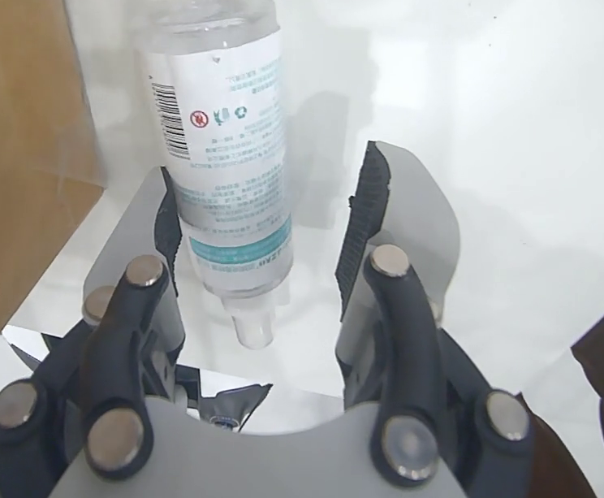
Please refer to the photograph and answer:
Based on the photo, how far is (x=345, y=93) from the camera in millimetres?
125

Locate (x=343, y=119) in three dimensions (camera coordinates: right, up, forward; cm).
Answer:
(1.4, 4.4, 13.2)

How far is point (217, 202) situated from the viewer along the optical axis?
110 mm

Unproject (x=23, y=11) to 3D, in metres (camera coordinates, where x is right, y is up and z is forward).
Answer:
(-0.079, 0.066, 0.093)

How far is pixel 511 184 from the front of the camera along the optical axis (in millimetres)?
147

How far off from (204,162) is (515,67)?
100 millimetres

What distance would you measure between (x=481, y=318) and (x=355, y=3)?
16.0 cm

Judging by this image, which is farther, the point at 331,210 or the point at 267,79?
the point at 331,210

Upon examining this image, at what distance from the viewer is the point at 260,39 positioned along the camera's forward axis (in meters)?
0.084

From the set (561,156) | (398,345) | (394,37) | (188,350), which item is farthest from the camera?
(188,350)

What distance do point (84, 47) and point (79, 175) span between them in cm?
4.7

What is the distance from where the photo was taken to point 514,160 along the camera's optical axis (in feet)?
0.459

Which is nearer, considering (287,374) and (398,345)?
(398,345)

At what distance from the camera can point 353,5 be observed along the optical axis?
105 millimetres

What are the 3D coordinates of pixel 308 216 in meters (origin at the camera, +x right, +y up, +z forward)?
(0.001, 0.013, 0.165)

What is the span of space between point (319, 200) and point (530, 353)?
0.150 meters

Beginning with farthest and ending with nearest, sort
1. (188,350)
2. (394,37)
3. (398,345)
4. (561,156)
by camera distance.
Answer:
(188,350), (561,156), (394,37), (398,345)

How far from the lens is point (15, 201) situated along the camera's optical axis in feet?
0.351

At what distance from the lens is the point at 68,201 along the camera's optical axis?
0.134 m

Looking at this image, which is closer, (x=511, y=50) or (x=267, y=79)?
(x=267, y=79)

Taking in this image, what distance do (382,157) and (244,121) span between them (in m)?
0.040

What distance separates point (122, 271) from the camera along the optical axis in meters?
0.090

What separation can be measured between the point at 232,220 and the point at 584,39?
4.68 inches
